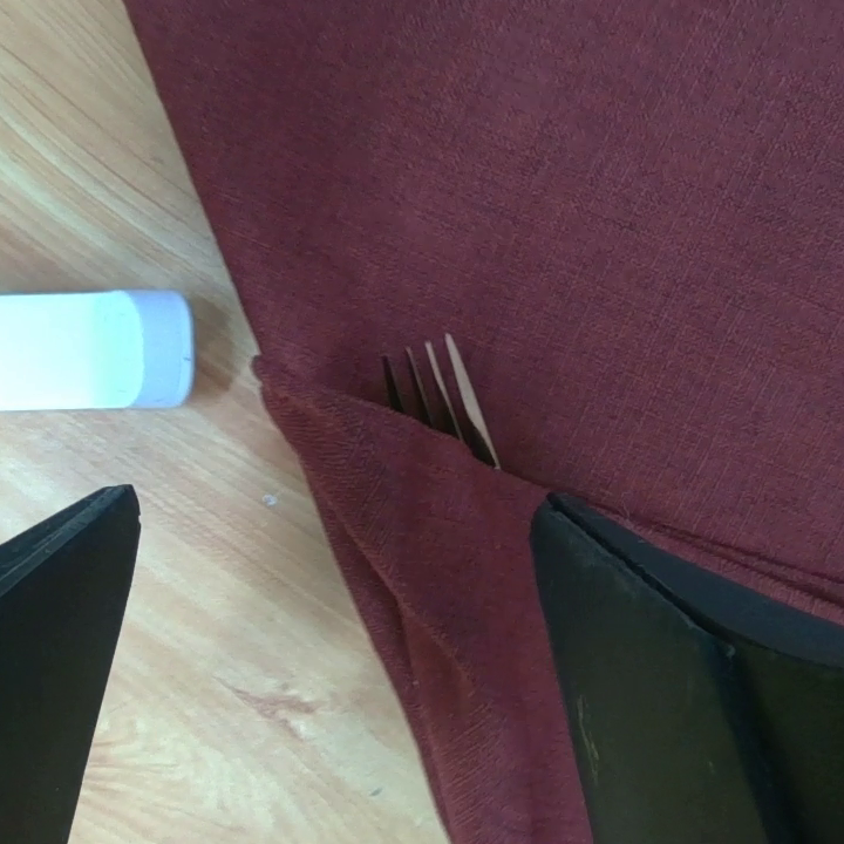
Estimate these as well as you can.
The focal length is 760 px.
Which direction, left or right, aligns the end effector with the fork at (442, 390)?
right
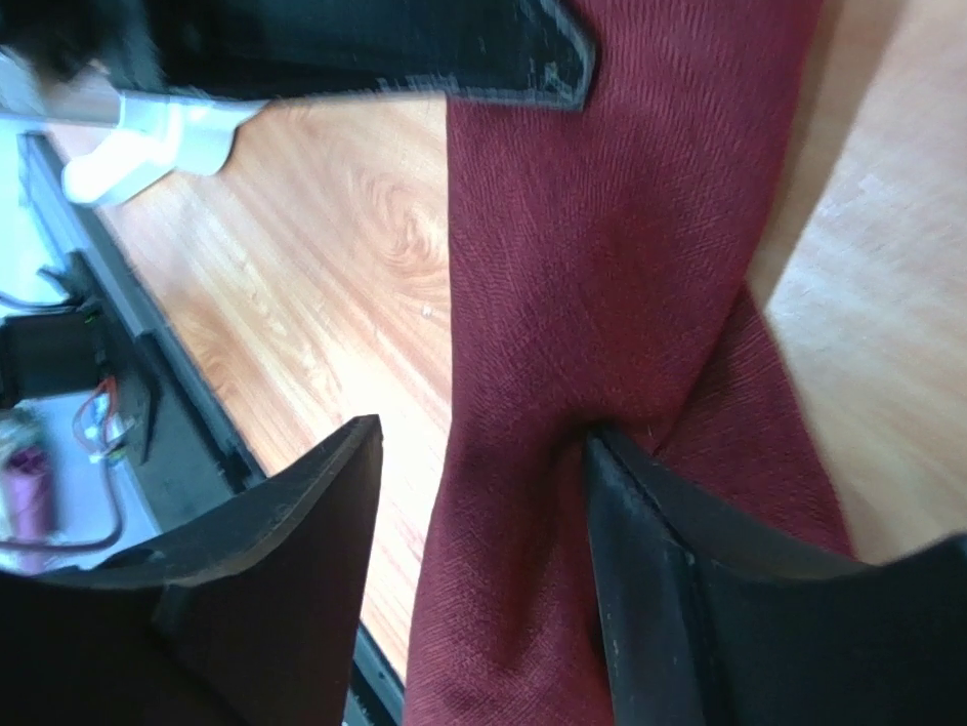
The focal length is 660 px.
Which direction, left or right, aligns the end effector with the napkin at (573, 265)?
right
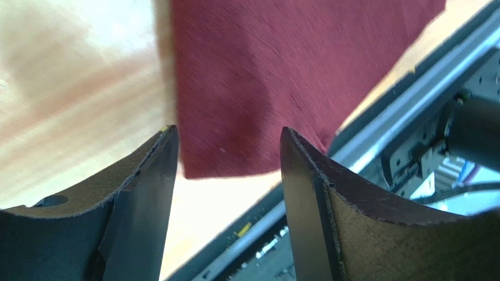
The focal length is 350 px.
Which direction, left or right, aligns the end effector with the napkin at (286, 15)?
right
